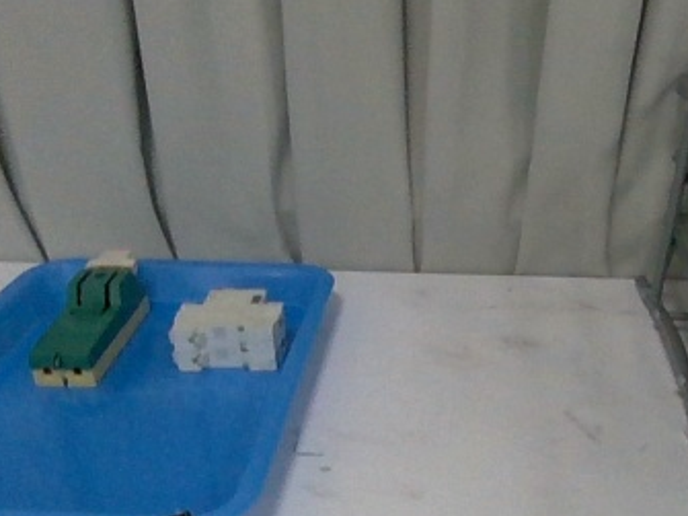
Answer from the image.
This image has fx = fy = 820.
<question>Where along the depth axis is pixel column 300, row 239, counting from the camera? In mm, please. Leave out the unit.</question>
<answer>757</answer>
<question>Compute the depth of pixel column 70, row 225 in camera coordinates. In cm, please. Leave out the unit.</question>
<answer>78.1</answer>
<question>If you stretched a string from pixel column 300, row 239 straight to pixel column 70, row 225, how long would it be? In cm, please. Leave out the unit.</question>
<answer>20.8</answer>
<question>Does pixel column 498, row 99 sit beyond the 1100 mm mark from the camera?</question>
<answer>no</answer>
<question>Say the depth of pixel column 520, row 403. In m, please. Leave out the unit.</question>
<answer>0.569</answer>
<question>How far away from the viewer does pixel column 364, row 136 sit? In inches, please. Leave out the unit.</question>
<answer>27.6</answer>
